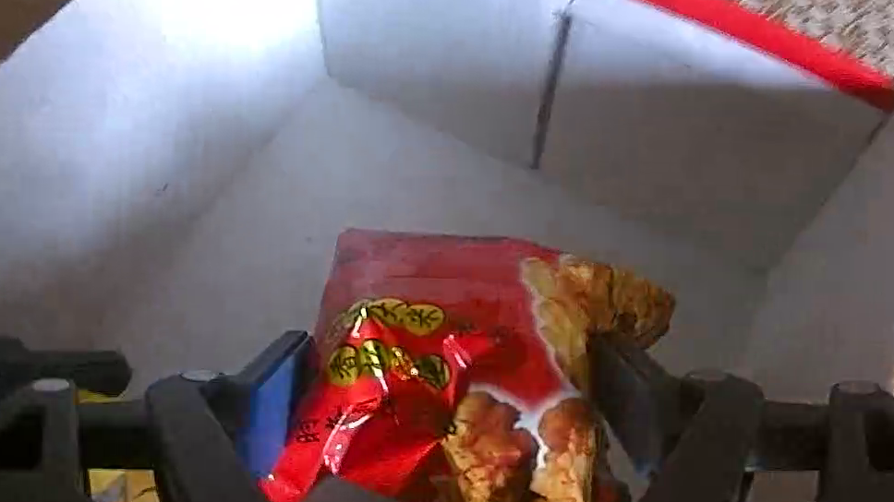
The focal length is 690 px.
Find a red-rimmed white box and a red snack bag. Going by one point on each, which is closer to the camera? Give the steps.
Red-rimmed white box: at (331, 49), depth ~ 26.8 cm
Red snack bag: at (453, 365), depth ~ 11.3 cm
Depths: 11.3 < 26.8
Answer: red snack bag
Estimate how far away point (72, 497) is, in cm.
5.8
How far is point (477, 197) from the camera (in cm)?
26.5
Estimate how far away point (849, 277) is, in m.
0.167
